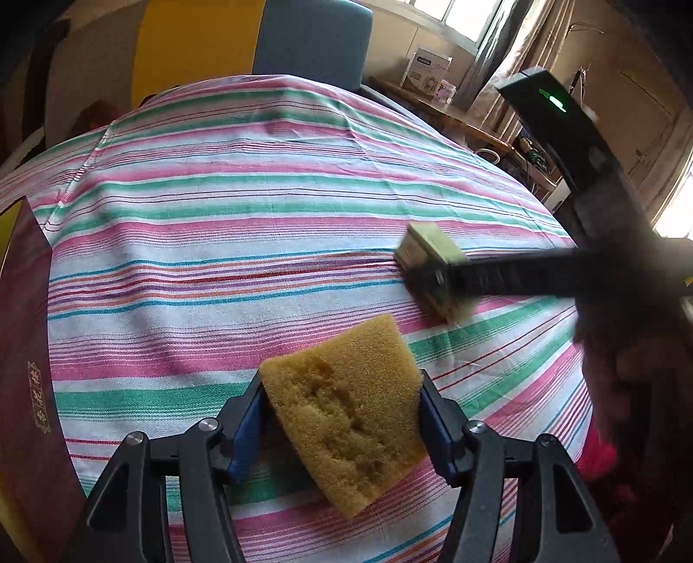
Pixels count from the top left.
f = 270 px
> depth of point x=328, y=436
Looks like 0.089 m.
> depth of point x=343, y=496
Looks like 0.080 m.
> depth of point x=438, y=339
Looks like 0.161 m.
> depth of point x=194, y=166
Looks like 0.196 m.
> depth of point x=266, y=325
Looks like 0.134 m.
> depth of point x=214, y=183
Looks like 0.188 m.
